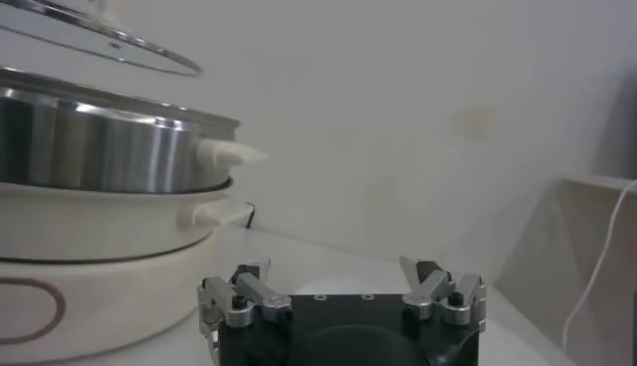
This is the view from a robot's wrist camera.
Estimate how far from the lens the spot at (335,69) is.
666 mm
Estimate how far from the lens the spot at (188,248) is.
318 mm
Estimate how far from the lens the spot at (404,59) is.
659 mm
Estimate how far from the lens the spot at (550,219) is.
694 mm
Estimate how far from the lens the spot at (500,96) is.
660 mm
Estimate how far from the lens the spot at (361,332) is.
137 mm
